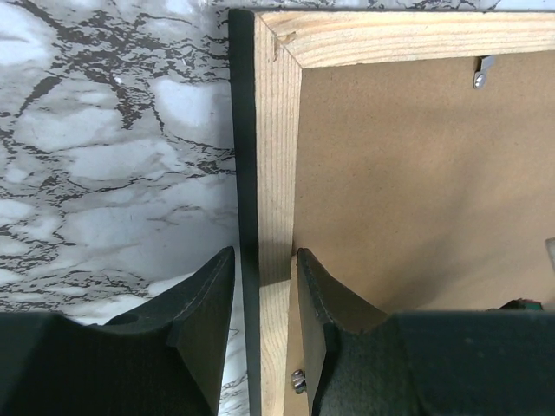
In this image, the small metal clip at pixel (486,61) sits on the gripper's right.
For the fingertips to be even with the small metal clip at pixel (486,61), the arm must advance 6.8 cm.
